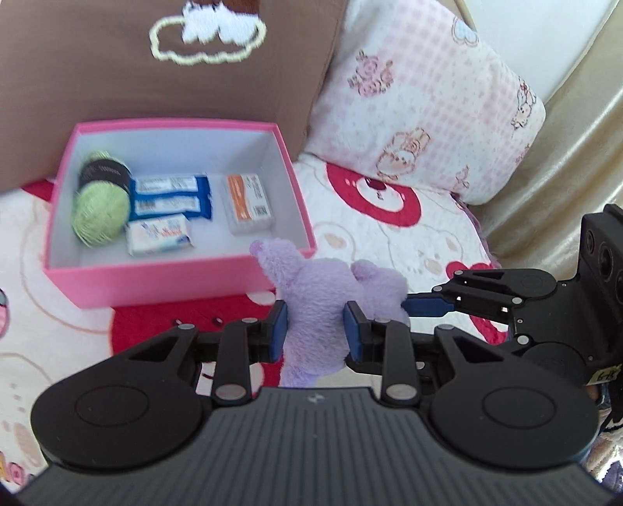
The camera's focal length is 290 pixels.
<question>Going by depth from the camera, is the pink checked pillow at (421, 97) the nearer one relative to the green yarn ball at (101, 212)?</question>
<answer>no</answer>
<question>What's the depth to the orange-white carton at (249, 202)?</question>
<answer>0.399 m</answer>
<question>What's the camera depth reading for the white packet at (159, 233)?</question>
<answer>0.332 m</answer>
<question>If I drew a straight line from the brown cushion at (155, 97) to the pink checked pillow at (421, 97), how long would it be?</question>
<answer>0.437 m</answer>
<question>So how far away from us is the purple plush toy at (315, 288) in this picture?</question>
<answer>0.147 m</answer>
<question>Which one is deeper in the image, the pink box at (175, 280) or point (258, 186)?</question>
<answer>point (258, 186)</answer>
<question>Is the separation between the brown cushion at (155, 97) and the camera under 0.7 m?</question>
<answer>yes</answer>
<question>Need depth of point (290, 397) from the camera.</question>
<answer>0.061 m</answer>
